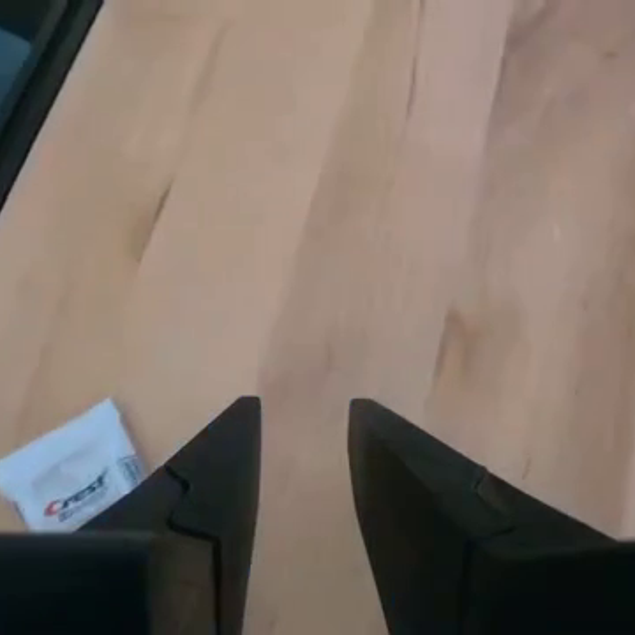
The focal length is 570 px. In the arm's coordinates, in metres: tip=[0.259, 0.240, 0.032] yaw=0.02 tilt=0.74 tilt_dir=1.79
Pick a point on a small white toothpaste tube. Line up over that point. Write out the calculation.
Small white toothpaste tube: at (62, 478)
Going straight down, the gripper lands at: (330, 451)
Offset right in the picture ≈ -0.072 m
Offset up in the picture ≈ -0.007 m
Picture right, in the arm's axes = (cos(yaw), sin(yaw)) = (cos(0.02), sin(0.02)) = (1.000, 0.020)
Picture up, in the arm's axes = (-sin(yaw), cos(yaw)) = (-0.020, 1.000)
Move = offset right × picture right + offset up × picture up = -0.072 × (1.000, 0.020) + (-0.007) × (-0.020, 1.000) = (-0.072, -0.008) m
New position = tip + move = (0.259, 0.240) + (-0.072, -0.008) = (0.187, 0.232) m
Distance to move = √((-0.072)² + (-0.008)²) = 0.072 m
Lined up to begin with (within 0.02 m)? 0.072 ≥ 0.02, so no
